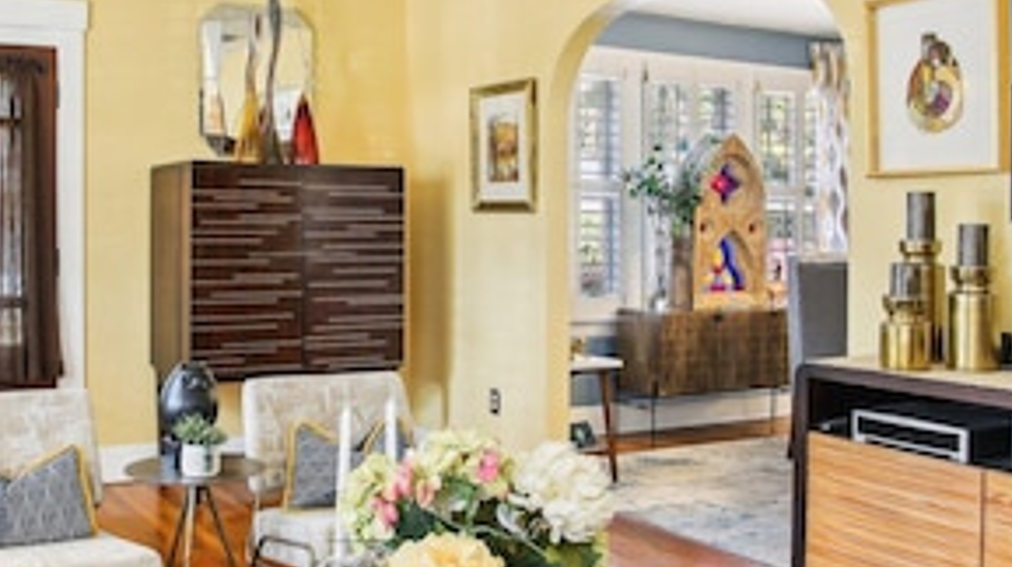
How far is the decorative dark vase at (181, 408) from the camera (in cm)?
370.7
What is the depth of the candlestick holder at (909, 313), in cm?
323.0
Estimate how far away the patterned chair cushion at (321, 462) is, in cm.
371.7
